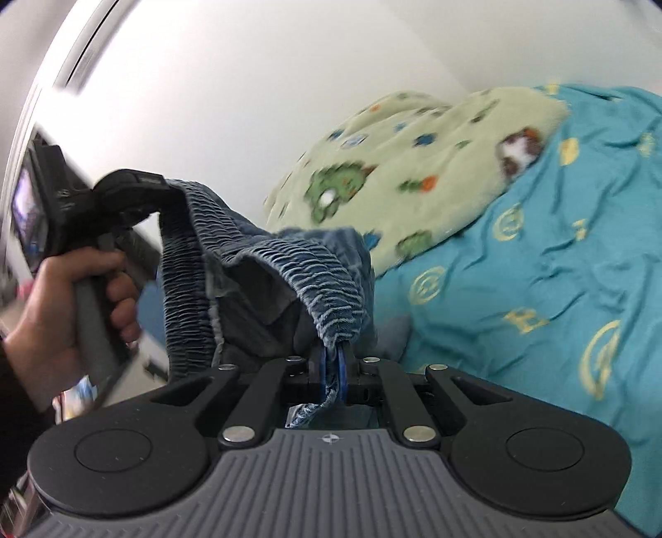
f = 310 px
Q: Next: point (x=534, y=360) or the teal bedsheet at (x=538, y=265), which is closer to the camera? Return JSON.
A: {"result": "point (x=534, y=360)"}
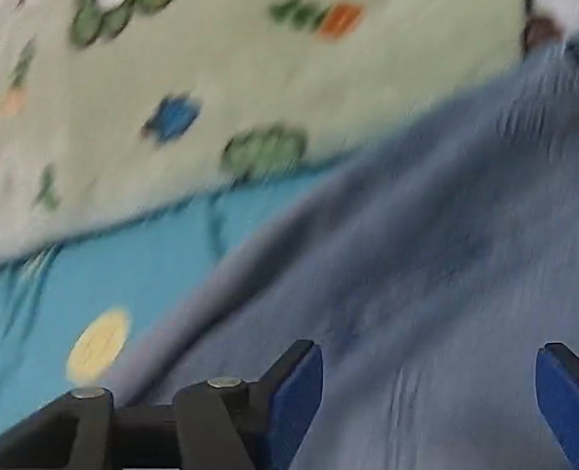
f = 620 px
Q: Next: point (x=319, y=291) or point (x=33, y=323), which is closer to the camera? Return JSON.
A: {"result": "point (x=319, y=291)"}
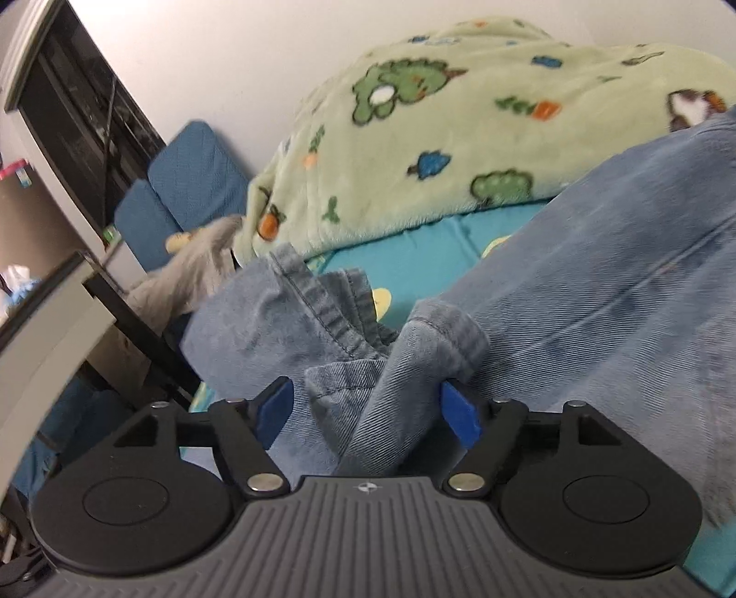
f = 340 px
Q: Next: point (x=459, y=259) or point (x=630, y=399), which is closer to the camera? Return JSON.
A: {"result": "point (x=630, y=399)"}
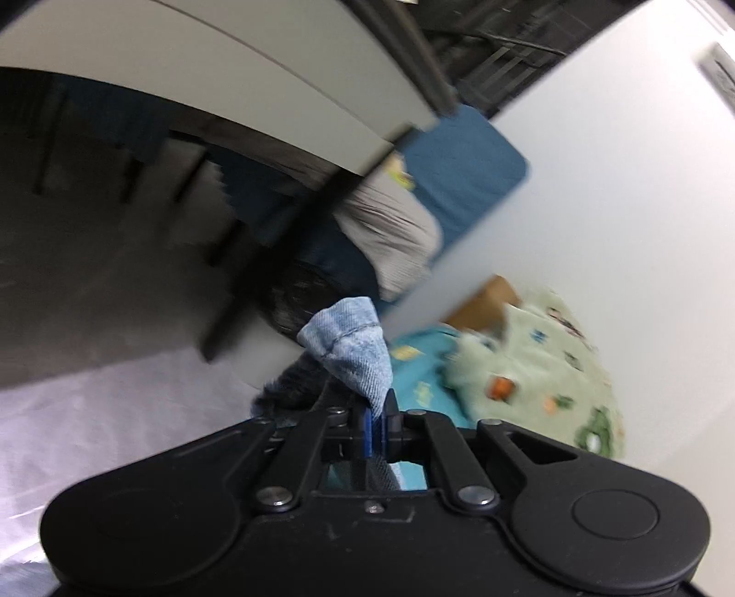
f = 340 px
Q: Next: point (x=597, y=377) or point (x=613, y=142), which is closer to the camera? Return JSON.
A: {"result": "point (x=597, y=377)"}
